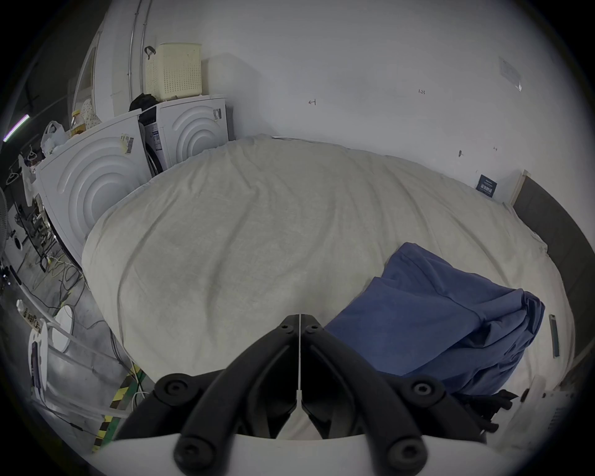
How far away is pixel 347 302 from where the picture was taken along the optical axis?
8.74 inches

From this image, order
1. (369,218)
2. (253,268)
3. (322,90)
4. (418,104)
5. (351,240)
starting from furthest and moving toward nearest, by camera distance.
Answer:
(322,90), (418,104), (369,218), (351,240), (253,268)

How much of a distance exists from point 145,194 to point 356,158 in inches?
33.81

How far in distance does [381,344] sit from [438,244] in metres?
0.282

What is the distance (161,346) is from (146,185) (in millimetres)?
628

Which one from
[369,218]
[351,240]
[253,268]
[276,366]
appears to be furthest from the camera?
[369,218]

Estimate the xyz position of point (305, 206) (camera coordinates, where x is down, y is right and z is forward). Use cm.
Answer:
(-7.0, 1.7, 38.4)

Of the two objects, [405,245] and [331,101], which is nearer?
[405,245]

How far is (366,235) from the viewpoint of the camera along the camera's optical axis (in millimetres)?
320

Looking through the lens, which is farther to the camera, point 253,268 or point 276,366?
point 253,268

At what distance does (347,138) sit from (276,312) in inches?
42.84

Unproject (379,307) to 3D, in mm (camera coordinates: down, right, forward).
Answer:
(86, 102, 195)

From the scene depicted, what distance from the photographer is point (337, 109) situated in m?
0.868

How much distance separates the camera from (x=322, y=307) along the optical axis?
0.217 meters

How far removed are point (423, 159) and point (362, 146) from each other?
1.313 feet

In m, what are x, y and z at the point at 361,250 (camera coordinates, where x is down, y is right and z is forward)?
(0.020, 0.109, 0.291)

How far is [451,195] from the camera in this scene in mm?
528

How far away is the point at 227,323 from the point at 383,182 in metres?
0.577

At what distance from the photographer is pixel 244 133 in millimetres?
1175

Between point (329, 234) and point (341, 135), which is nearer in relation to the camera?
point (329, 234)

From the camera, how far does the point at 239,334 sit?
0.188m

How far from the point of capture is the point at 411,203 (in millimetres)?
427

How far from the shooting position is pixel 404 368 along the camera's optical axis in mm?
134
